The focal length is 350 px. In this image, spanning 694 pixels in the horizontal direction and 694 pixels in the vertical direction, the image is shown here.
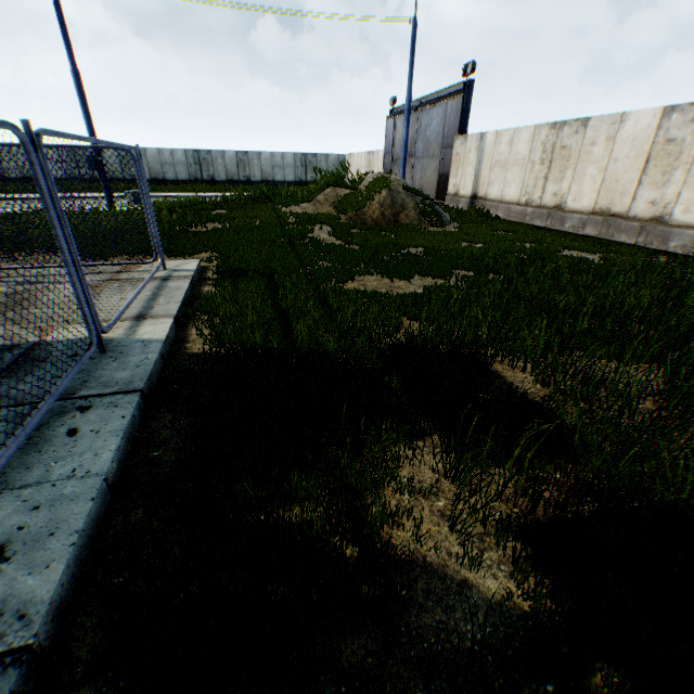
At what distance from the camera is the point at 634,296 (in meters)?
5.50

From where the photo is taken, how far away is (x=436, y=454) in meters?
2.61

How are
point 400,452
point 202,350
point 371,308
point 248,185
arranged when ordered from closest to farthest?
point 400,452, point 202,350, point 371,308, point 248,185

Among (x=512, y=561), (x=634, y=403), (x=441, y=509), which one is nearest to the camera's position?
(x=512, y=561)

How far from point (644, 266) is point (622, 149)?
4.97 metres

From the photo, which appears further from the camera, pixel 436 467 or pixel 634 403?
pixel 634 403

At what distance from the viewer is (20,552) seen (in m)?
1.90

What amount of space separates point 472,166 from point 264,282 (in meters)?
16.3

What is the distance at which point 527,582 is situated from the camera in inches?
74.6

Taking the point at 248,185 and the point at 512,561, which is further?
the point at 248,185

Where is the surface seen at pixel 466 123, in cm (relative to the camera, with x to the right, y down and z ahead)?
(650, -1215, 1883)

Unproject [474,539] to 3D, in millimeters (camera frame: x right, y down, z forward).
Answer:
(809, 1222, 2203)

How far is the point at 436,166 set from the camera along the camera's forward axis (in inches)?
847

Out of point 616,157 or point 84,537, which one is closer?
point 84,537

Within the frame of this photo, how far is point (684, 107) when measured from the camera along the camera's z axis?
9219 mm

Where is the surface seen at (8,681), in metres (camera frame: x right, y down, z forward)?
(-1.39, 1.37, 1.43)

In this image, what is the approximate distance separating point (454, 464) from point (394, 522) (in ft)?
2.01

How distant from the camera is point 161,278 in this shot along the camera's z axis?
21.5ft

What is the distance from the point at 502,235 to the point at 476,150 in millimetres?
8353

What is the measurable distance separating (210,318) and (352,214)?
954 centimetres

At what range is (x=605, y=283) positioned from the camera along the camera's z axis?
21.6 feet

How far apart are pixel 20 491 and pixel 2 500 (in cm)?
9

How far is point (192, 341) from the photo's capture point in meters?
4.62
